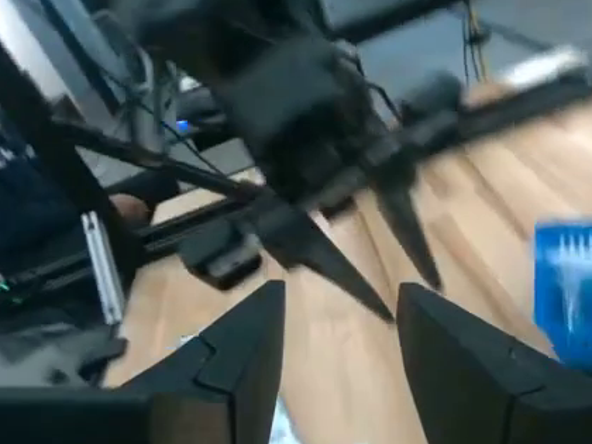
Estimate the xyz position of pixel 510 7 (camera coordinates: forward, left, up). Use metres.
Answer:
(3.515, -1.690, 1.682)

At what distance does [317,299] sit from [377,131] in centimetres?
26.7

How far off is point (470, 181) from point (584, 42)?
271.2cm

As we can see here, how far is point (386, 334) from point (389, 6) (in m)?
0.70

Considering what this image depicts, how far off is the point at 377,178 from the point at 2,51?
478 mm

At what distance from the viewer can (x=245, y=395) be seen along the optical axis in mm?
66

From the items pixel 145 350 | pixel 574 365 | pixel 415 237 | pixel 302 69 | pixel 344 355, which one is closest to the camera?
pixel 302 69

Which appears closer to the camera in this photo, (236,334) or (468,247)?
(236,334)

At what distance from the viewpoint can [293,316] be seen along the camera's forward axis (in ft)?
1.58

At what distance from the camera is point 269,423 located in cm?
8.8

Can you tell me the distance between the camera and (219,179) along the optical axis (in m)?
0.63

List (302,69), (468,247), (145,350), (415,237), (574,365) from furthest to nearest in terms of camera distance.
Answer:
(145,350) > (468,247) > (574,365) > (415,237) > (302,69)

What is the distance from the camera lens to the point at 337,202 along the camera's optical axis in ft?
0.89

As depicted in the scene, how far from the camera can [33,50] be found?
12.291 feet

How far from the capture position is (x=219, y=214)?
27.17 inches

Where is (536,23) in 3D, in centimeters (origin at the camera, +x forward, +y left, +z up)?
(308.4, -166.0, 137.1)

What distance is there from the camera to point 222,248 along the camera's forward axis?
0.812ft

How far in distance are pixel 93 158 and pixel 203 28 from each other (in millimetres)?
453

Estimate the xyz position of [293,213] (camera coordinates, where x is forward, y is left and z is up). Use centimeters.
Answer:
(24.3, 0.1, 0.4)

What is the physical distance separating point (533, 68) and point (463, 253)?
42.7cm

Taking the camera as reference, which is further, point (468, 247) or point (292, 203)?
point (468, 247)

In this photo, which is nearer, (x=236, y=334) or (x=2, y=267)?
(x=236, y=334)

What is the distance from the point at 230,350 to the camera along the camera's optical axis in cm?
7.0
